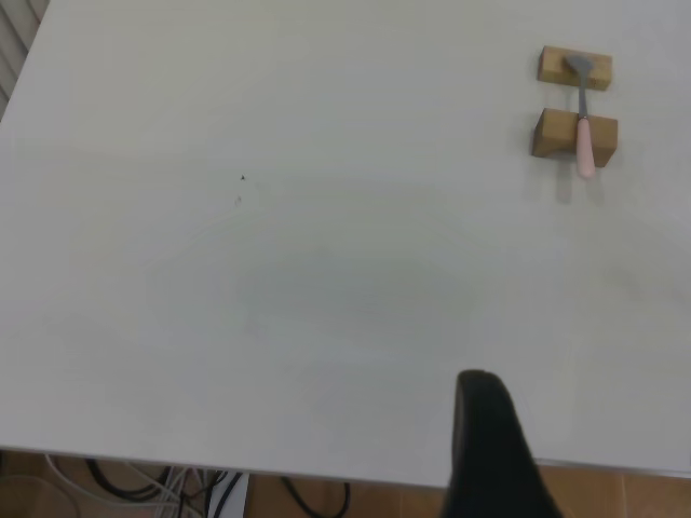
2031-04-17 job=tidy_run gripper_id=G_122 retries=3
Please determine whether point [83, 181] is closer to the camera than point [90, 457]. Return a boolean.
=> false
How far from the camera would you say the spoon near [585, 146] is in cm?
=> 51.8 cm
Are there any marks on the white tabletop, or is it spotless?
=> It has a few small dark specks and some faint smudges on it.
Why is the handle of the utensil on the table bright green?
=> The handle isn't green; it's pink.
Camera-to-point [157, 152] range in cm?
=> 55.4 cm
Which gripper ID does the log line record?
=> The log line records the gripper ID as G_122.
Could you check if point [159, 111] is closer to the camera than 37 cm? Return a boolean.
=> false
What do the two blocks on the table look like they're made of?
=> They look like wood.
